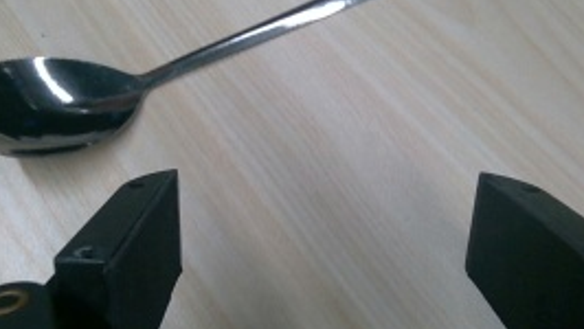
hey which is further back, the spot at [165, 51] or the spot at [580, 314]
1) the spot at [165, 51]
2) the spot at [580, 314]
-> 1) the spot at [165, 51]
hey which is further back, the spot at [481, 264] or the spot at [552, 23]
1) the spot at [481, 264]
2) the spot at [552, 23]
-> 2) the spot at [552, 23]
hey which is further back, the spot at [170, 275] or the spot at [413, 148]
1) the spot at [170, 275]
2) the spot at [413, 148]
-> 2) the spot at [413, 148]
